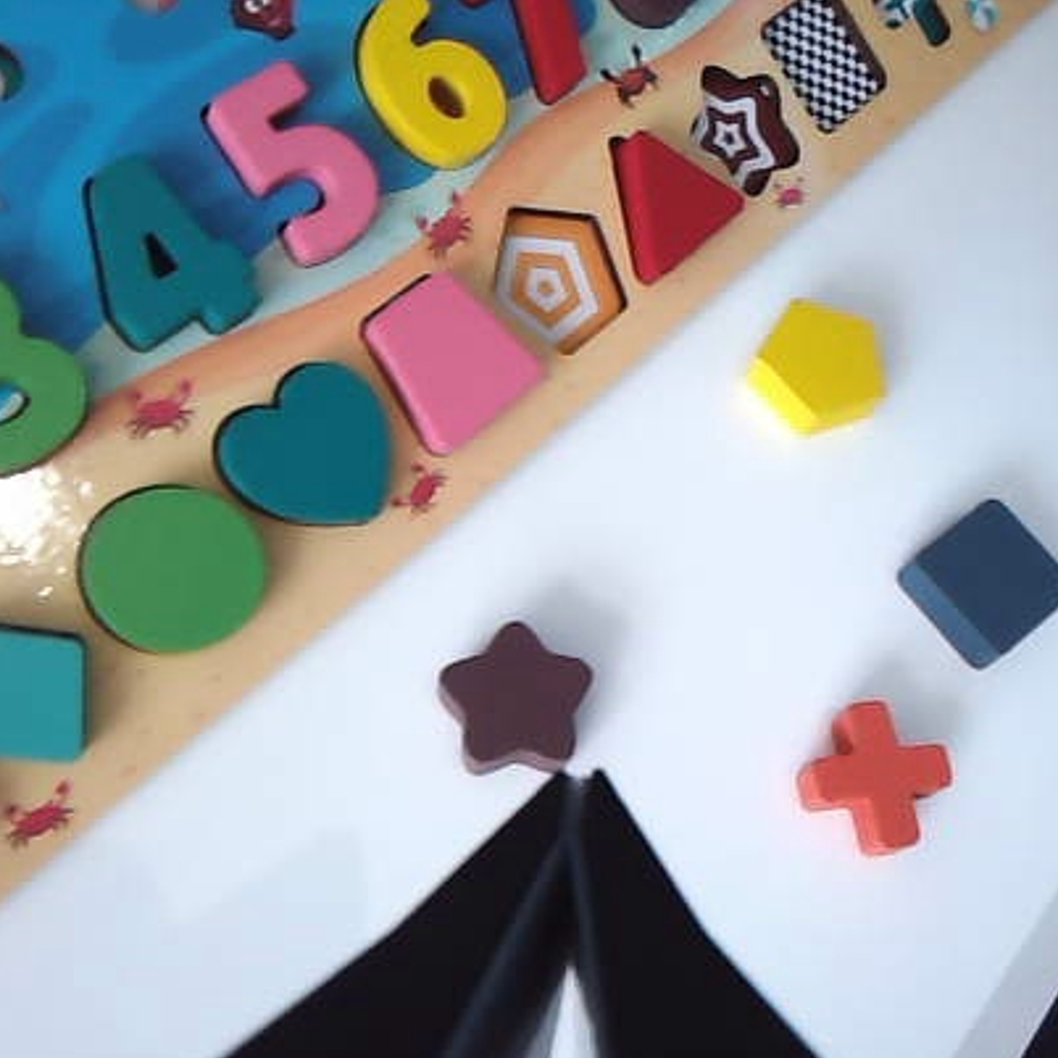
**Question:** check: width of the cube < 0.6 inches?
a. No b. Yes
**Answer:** a

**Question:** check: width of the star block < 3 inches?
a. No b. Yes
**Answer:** b

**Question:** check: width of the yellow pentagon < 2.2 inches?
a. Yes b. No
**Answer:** a

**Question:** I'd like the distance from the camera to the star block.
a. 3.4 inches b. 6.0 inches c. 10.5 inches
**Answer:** c

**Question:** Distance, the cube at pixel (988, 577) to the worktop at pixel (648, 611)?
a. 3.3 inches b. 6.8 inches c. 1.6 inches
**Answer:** a

